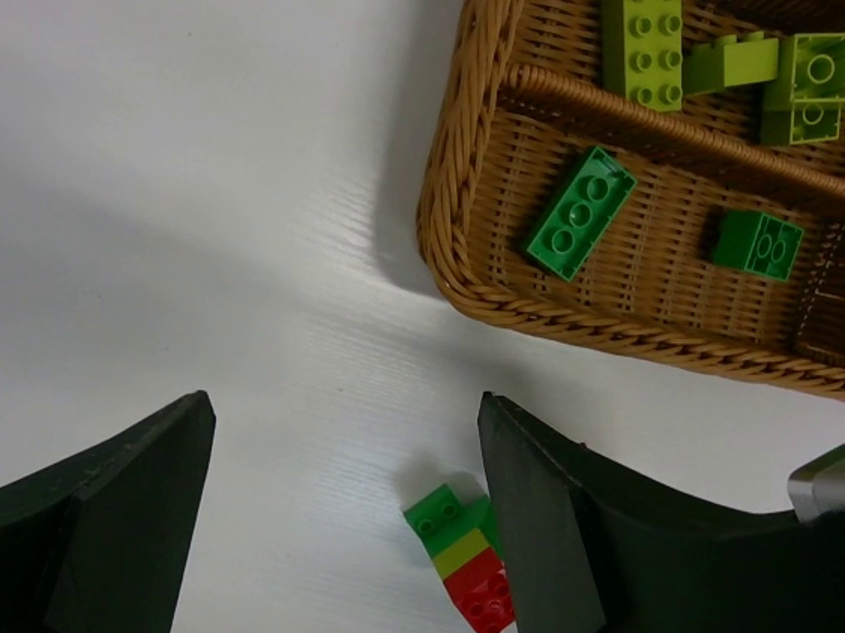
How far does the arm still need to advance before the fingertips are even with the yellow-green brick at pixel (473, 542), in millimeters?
approx. 35 mm
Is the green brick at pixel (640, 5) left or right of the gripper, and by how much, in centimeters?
13.9 cm right
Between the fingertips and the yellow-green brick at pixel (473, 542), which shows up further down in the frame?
the yellow-green brick at pixel (473, 542)
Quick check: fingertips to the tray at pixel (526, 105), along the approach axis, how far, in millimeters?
approx. 181 mm
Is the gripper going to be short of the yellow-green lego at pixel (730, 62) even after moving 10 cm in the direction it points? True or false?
true
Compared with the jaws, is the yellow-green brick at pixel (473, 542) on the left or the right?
right
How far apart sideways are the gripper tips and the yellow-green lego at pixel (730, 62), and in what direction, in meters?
0.183 m right
